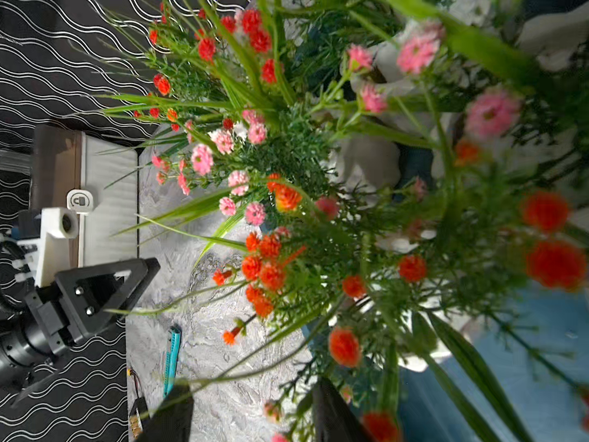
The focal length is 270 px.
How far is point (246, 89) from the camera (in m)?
0.132
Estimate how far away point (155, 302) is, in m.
0.590
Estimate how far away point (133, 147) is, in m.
0.695
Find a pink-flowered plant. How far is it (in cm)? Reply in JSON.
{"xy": [494, 109], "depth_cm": 7.3}
